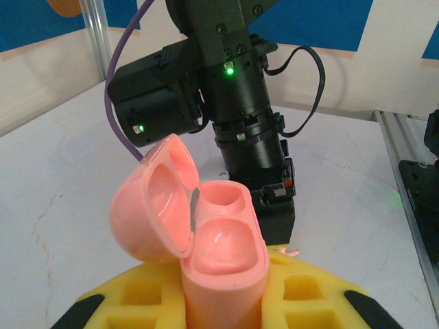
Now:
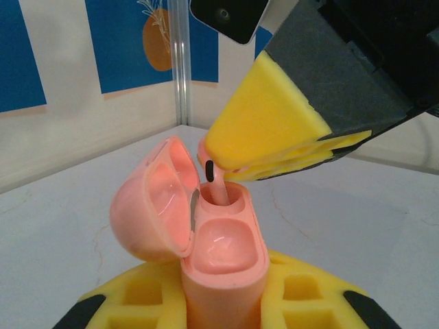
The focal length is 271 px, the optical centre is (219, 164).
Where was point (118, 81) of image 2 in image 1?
[15, 36]
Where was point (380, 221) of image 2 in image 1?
[304, 169]
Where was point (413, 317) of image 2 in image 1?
[326, 249]
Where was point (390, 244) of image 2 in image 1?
[312, 190]
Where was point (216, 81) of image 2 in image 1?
[138, 27]
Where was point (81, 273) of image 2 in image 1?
[28, 270]
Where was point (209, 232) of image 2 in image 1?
moved
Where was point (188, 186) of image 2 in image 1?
moved
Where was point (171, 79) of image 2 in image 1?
[83, 26]
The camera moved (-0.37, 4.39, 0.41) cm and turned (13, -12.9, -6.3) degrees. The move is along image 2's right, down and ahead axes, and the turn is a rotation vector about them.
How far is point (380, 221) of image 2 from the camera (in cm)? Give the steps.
In image 1: (304, 169)
Lens distortion: small
Without the rotation = (304, 169) rotated by (-13, 12.9, 6.3) degrees = (377, 251)
Parallax in y = 251 - 221 = 30 px
Pixels from centre = 251 - 164 = 87 px
Depth = (focal length · move down - pixels from centre · move ahead) / parallax = (271 · 4.39 - 87 · 0.41) / 30 = (1189.69 - 35.67) / 30 = 1154.02 / 30 = 38.5 cm
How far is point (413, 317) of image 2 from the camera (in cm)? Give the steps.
In image 1: (326, 249)
Lens distortion: small
Without the rotation = (326, 249) rotated by (-13, 12.9, 6.3) degrees = (407, 360)
Parallax in y = 360 - 317 = 43 px
Pixels from centre = 360 - 164 = 196 px
Depth = (focal length · move down - pixels from centre · move ahead) / parallax = (271 · 4.39 - 196 · 0.41) / 43 = (1189.69 - 80.36) / 43 = 1109.33 / 43 = 25.8 cm
